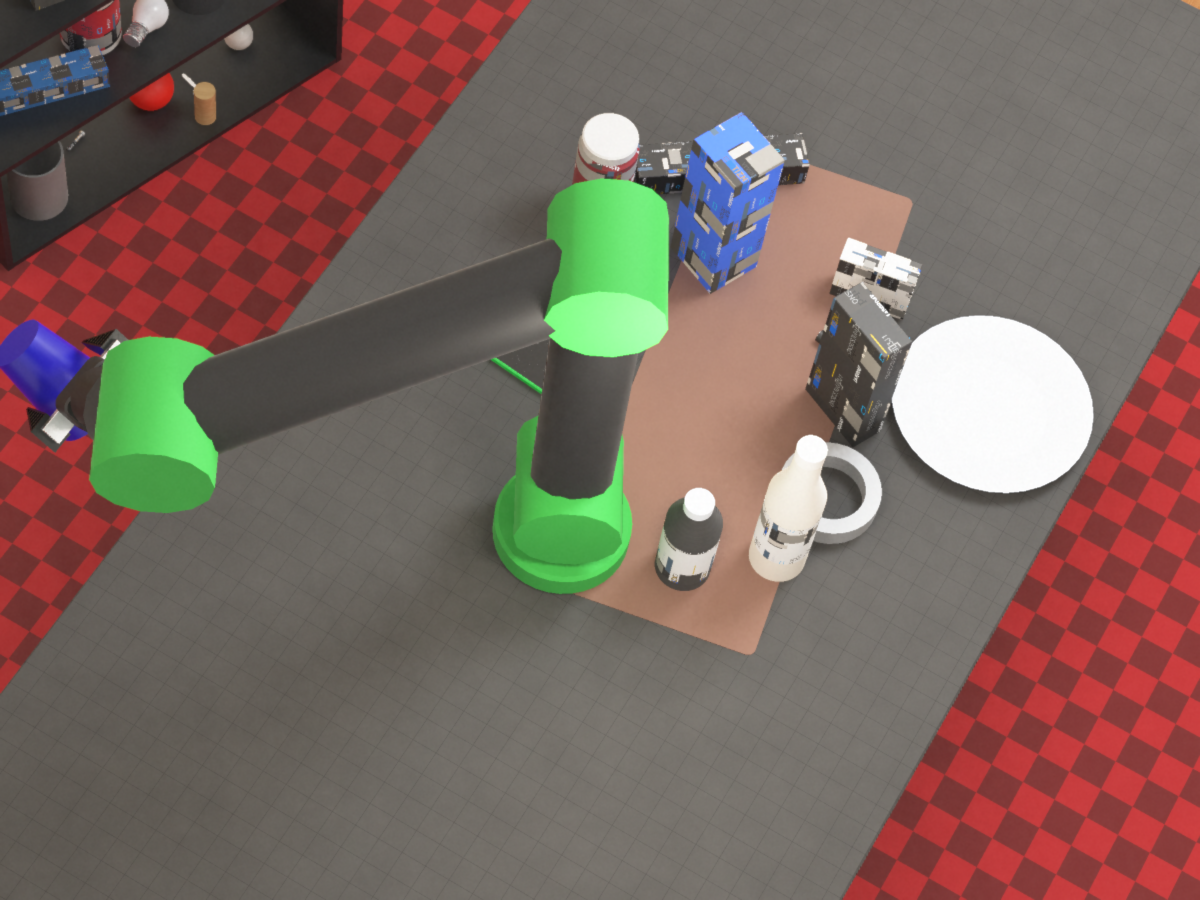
the box at (877, 275) observed depth: 3.2 meters
viewer distance to the plate at (993, 404): 3.2 meters
measured depth of the bottle at (689, 541): 2.9 meters
the box at (877, 275) / the bottle at (689, 541) distance: 0.4 meters
the point at (925, 367) camera range: 3.2 meters
the point at (1144, 289) distance to camera: 3.3 meters
depth of the point at (858, 820): 2.9 meters
